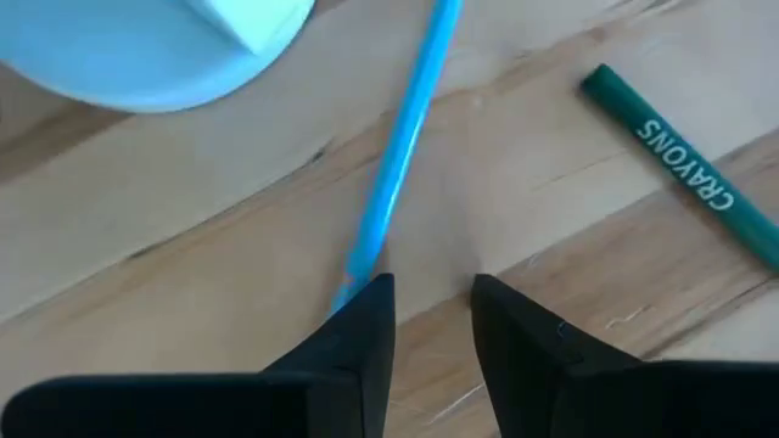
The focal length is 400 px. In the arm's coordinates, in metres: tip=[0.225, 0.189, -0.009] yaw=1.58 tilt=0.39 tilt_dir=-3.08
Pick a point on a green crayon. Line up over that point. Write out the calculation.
Green crayon: at (676, 139)
Going straight down, the gripper lands at: (433, 285)
Gap right in the image ≈ 0.067 m
Gap up in the image ≈ 0.041 m
Image right, in the arm's axes = (cos(yaw), sin(yaw)) = (cos(1.58), sin(1.58)) = (-0.009, 1.000)
Image up, in the arm's axes = (-sin(yaw), cos(yaw)) = (-1.000, -0.009)
Move = gap right × image right + gap up × image up = 0.067 × (-0.009, 1.000) + 0.041 × (-1.000, -0.009) = (-0.042, 0.067) m
Target = tip + move = (0.225, 0.189) + (-0.042, 0.067) = (0.183, 0.256) m
Length of the move = √((-0.042)² + 0.067²) = 0.079 m
Lined up to begin with (within 0.02 m)? 0.079 ≥ 0.02, so no
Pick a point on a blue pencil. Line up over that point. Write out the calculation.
Blue pencil: at (396, 170)
Going straight down, the gripper lands at: (433, 285)
Gap right in the image ≈ -0.011 m
Gap up in the image ≈ 0.033 m
Image right, in the arm's axes = (cos(yaw), sin(yaw)) = (cos(1.58), sin(1.58)) = (-0.009, 1.000)
Image up, in the arm's axes = (-sin(yaw), cos(yaw)) = (-1.000, -0.009)
Move = gap right × image right + gap up × image up = -0.011 × (-0.009, 1.000) + 0.033 × (-1.000, -0.009) = (-0.033, -0.011) m
Target = tip + move = (0.225, 0.189) + (-0.033, -0.011) = (0.192, 0.178) m
Length of the move = √((-0.033)² + (-0.011)²) = 0.035 m
Lined up to begin with (within 0.02 m)? 0.035 ≥ 0.02, so no
